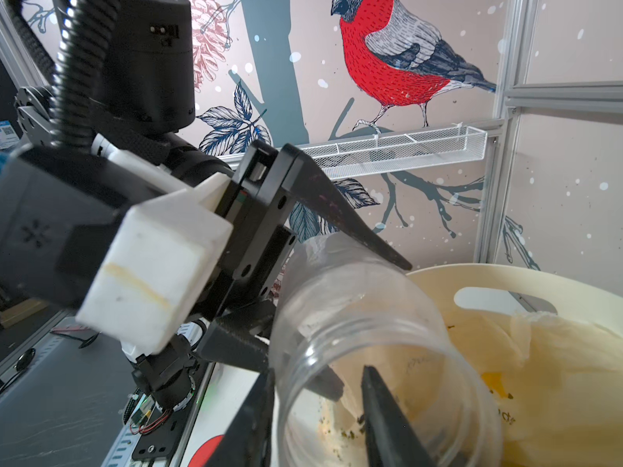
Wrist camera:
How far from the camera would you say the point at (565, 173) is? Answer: 491 mm
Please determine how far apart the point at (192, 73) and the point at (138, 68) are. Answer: 29 mm
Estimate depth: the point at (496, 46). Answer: 546 mm
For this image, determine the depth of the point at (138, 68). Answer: 131 mm
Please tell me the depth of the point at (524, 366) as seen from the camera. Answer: 269 mm
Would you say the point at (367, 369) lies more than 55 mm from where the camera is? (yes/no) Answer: Yes
